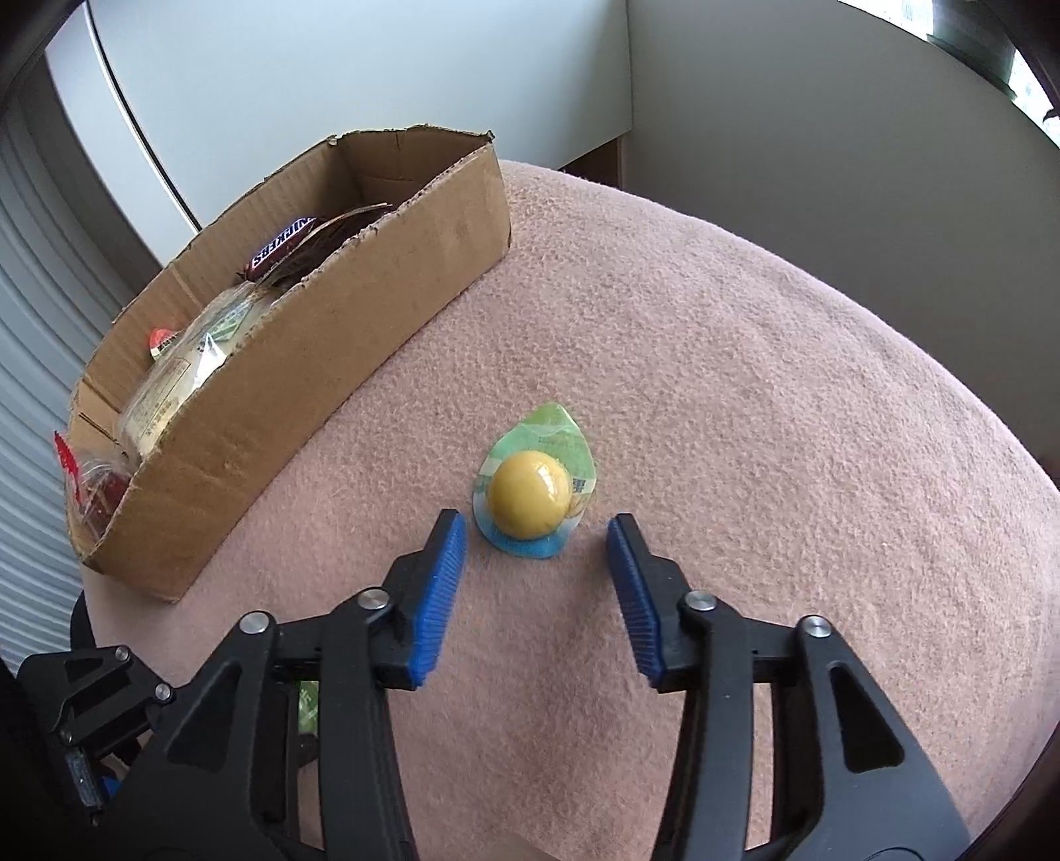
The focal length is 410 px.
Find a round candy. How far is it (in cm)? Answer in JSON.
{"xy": [528, 495], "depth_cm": 11.6}
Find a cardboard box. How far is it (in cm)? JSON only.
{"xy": [370, 297], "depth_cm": 13.9}
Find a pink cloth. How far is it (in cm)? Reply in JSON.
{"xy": [782, 444], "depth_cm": 12.7}
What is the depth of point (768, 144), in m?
0.40
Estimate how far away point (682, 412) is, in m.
0.14
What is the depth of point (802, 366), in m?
0.14
